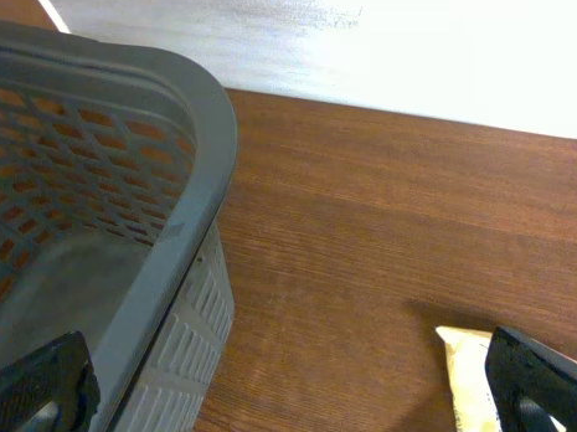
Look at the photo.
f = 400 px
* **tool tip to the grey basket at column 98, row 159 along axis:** 212 millimetres
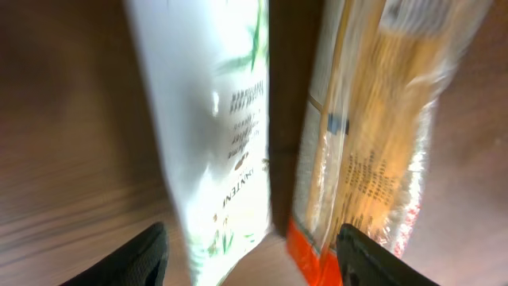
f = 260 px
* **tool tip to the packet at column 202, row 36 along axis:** 60 millimetres
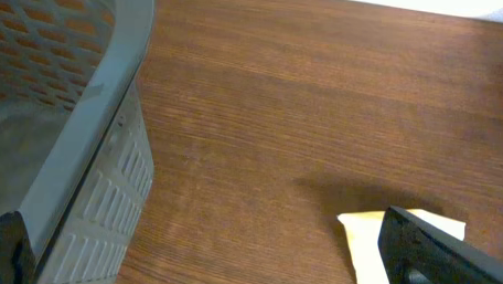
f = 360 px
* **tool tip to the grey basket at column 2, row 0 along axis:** 205 millimetres
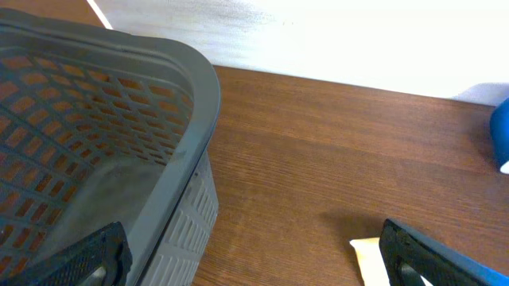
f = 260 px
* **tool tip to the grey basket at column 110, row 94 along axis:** 218 millimetres
